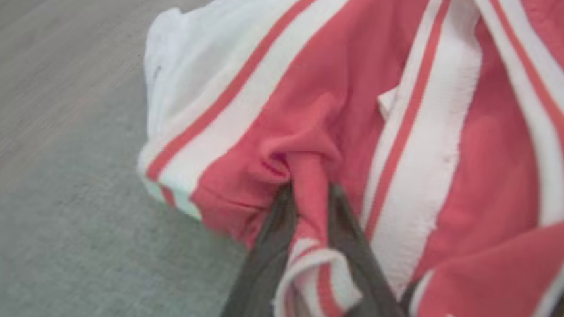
Q1. Relative to the spot at x=0, y=135, how far back does the spot at x=151, y=7 sit? I need it in cm.
A1. 23.0

Q2. Estimate, in the real 3D scene, the distance from the spot at x=0, y=135 to the spot at x=39, y=133. I need it in cm.
A2. 7.9

Q3. Report the depth value at the spot at x=147, y=0. I need it in cm.
A3. 90.9

Q4. what is the distance from camera to the spot at x=39, y=133 minus the distance to the spot at x=87, y=149
I need it in cm.
A4. 50.0

Q5. Distance of the spot at x=71, y=145 from the lens? I need it in cm.
A5. 15.7

Q6. Camera-to-spot at x=75, y=159 range? I need it in cm.
A6. 15.1

